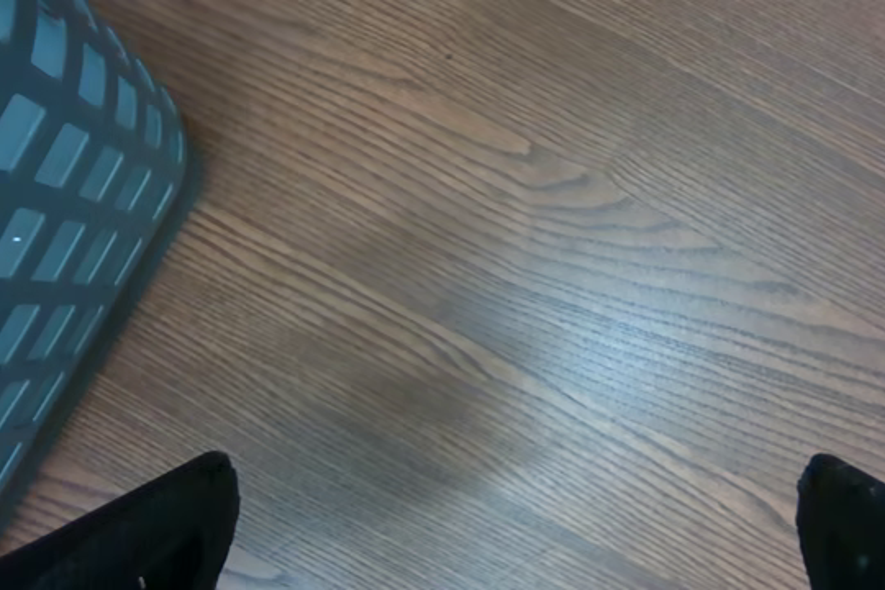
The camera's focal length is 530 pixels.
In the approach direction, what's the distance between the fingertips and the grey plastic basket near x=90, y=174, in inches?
5.2
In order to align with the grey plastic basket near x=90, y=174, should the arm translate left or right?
left
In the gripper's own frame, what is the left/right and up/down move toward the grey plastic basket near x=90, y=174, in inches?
left by 6.4, then up by 1.0
